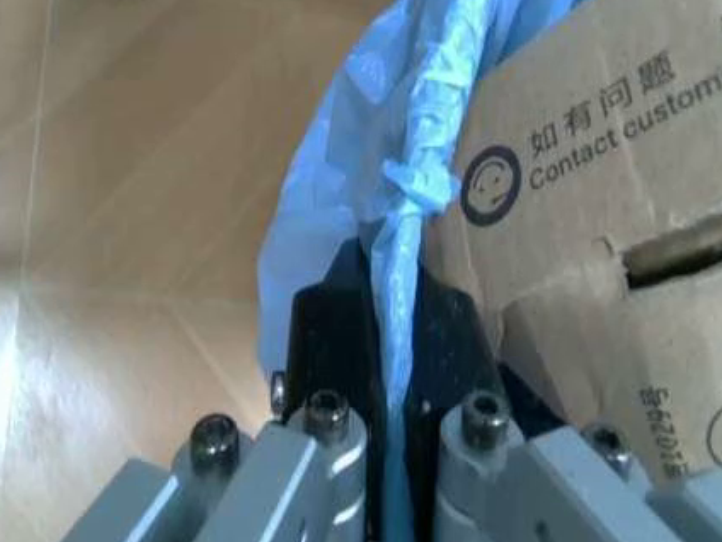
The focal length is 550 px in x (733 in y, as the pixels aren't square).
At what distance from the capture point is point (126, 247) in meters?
0.804

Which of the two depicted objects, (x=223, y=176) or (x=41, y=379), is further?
(x=223, y=176)

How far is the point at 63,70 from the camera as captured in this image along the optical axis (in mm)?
816

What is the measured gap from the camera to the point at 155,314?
31.63 inches

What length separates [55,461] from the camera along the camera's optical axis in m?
0.726

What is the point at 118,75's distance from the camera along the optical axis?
0.844 m

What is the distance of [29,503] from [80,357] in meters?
0.155

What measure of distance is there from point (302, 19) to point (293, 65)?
2.80 inches

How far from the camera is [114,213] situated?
31.77 inches

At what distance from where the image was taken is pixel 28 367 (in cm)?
73.2

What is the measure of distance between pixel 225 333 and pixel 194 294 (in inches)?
2.53

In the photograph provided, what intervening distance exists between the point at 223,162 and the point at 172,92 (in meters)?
0.116

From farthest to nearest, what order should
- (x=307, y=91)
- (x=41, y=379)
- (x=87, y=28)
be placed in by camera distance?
1. (x=307, y=91)
2. (x=87, y=28)
3. (x=41, y=379)

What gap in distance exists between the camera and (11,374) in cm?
72.3

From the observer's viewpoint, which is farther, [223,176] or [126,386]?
[223,176]

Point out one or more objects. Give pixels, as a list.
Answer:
- cardboard box (673, 205)

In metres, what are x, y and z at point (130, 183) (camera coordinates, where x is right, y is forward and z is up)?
(-0.349, 0.822, 0.100)

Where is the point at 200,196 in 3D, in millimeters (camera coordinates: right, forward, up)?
(-251, 857, 87)
